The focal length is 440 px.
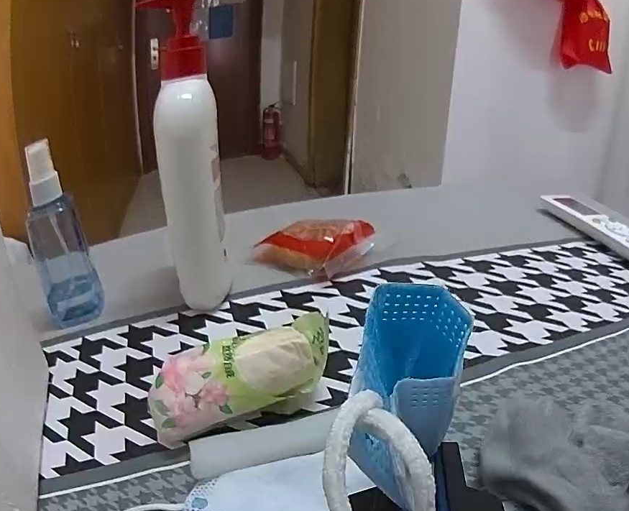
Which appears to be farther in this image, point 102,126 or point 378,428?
point 102,126

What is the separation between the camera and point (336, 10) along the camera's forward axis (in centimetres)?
238.2

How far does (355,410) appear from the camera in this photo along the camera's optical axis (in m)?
0.072

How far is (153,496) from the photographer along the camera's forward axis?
0.162 metres

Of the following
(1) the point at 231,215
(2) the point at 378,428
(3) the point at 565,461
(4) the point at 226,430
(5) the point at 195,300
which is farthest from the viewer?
(1) the point at 231,215

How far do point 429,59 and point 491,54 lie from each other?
205mm

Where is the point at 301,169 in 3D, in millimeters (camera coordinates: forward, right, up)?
(3089, -106, 606)

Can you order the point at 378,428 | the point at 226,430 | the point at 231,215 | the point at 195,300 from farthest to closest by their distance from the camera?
the point at 231,215, the point at 195,300, the point at 226,430, the point at 378,428

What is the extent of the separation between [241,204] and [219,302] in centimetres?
244.3

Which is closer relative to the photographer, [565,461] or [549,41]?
[565,461]

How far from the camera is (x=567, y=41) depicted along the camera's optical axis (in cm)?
116.2

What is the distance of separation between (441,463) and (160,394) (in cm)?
12.6

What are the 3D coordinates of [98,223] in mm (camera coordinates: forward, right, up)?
(1975, -1058, 198)

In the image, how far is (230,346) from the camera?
0.619 ft

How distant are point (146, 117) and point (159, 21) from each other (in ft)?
2.633

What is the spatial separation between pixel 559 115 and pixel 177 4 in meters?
1.481

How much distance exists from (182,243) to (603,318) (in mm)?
282

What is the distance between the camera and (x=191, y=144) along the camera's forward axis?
0.241 meters

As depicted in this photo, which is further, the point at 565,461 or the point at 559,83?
the point at 559,83

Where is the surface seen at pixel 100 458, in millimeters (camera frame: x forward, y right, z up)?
(182, -110, -89)

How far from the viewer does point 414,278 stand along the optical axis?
1.014 ft

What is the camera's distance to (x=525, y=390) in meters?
0.201

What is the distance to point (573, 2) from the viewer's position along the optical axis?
3.567 feet
